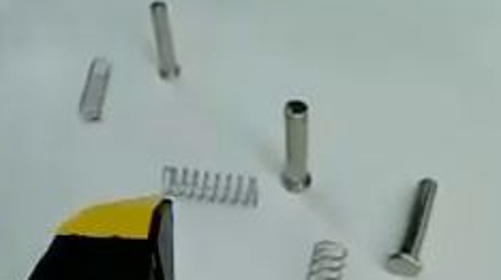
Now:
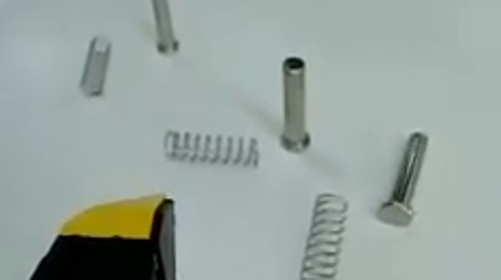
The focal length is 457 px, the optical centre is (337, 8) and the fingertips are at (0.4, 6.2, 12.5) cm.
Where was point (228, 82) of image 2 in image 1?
[229, 112]
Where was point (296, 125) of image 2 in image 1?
[298, 165]
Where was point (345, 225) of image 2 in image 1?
[344, 272]
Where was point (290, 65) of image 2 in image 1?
[292, 108]
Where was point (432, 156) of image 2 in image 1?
[441, 200]
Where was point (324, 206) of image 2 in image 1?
[323, 253]
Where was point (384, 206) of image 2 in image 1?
[390, 258]
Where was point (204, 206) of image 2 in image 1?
[201, 240]
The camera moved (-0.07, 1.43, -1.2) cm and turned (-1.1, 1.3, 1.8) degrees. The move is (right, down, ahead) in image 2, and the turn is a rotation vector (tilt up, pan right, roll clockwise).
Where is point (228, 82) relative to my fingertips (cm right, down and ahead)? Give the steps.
In image 1: (229, 112)
Lens distortion: too large to triangulate
Depth by eye ≈ 29.5 cm
Right of the camera ≈ -7.3 cm
Down from the camera ≈ 4.9 cm
From the fingertips = (right, down, depth) - fingertips = (-7.3, 4.9, 29.5) - (0.4, 6.2, 12.5) = (-7.7, -1.3, 17.0) cm
Between the fingers? no
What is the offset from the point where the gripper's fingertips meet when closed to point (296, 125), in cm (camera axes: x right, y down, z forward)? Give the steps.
In image 1: (298, 165)
Lens distortion: too large to triangulate
Depth by eye ≈ 23.9 cm
Right of the camera ≈ -2.2 cm
Down from the camera ≈ 6.3 cm
From the fingertips = (right, down, depth) - fingertips = (-2.2, 6.3, 23.9) - (0.4, 6.2, 12.5) = (-2.6, 0.1, 11.4) cm
Between the fingers? no
